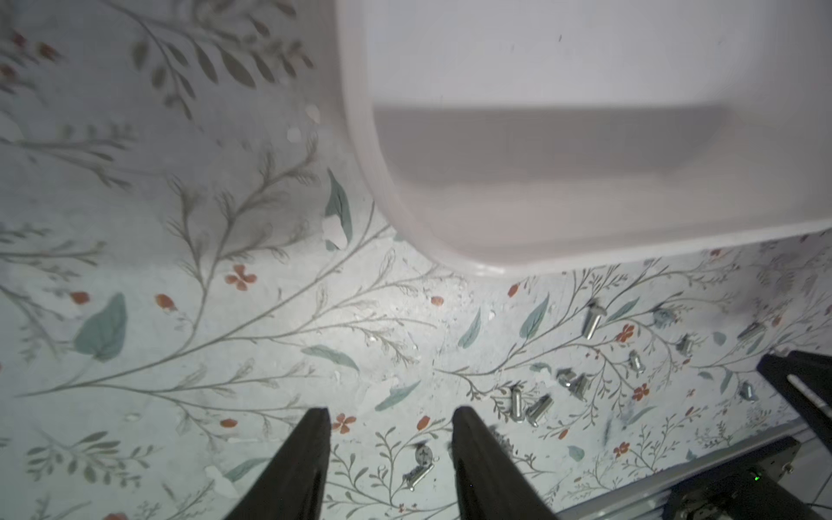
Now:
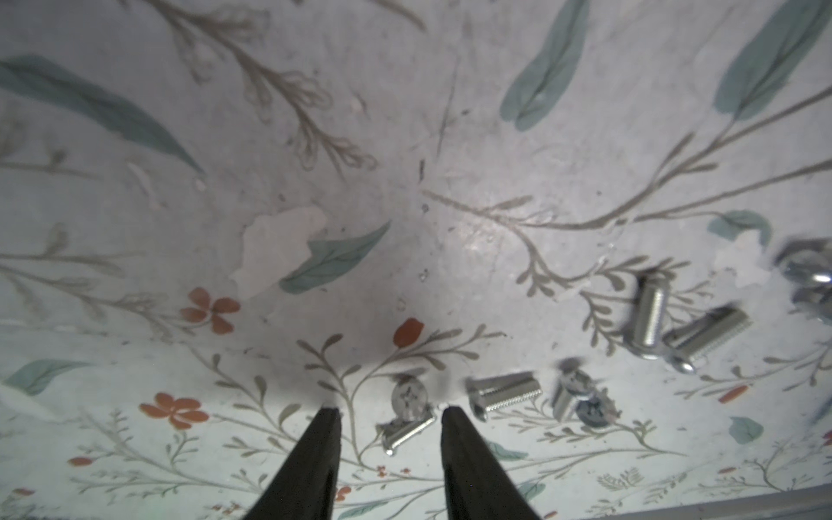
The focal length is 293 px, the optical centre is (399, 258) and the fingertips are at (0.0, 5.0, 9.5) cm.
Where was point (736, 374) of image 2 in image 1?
[560, 424]
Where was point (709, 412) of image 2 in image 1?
[556, 445]
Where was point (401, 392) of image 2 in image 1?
[419, 452]
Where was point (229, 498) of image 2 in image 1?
out of view
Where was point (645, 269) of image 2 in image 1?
[512, 385]
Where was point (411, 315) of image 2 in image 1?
[425, 414]
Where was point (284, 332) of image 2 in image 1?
[371, 429]
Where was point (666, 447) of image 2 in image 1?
[543, 469]
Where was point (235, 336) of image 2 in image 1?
[349, 433]
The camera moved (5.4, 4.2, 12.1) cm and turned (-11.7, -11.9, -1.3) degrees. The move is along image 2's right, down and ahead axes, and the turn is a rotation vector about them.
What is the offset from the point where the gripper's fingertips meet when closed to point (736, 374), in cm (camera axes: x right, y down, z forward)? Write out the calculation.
In image 1: (560, 424)
Lens distortion: small
Without the rotation = (560, 424) rotated by (11.7, 11.9, 1.3) degrees = (626, 374)
Shift in x = 626 - 736 = -110 px
Pixels from centre = 626 - 399 = 227 px
Depth = (focal length * move right - pixels from centre * move ahead) / shift = (293 * 5.4 - 227 * 12.1) / (-110) = (1582.2 - 2746.7) / (-110) = -1164.5 / (-110) = 10.6 cm
Right of the camera ≈ 12.3 cm
Down from the camera ≈ 3.9 cm
Offset = (right, down, depth) - fingertips = (12.3, 3.9, 10.6) - (0.0, 5.0, 9.5) = (12.3, -1.1, 1.1) cm
Between the fingers? no
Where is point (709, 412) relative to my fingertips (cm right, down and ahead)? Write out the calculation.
In image 1: (556, 445)
Lens distortion: small
Without the rotation = (556, 445) rotated by (11.7, 11.9, 1.3) degrees = (618, 392)
Shift in x = 618 - 709 = -91 px
Pixels from centre = 618 - 399 = 219 px
Depth = (focal length * move right - pixels from centre * move ahead) / shift = (293 * 5.4 - 219 * 12.1) / (-91) = (1582.2 - 2649.9) / (-91) = -1067.7 / (-91) = 11.7 cm
Right of the camera ≈ 12.5 cm
Down from the camera ≈ 5.8 cm
Offset = (right, down, depth) - fingertips = (12.5, 5.8, 11.7) - (0.0, 5.0, 9.5) = (12.5, 0.8, 2.2) cm
Between the fingers? no
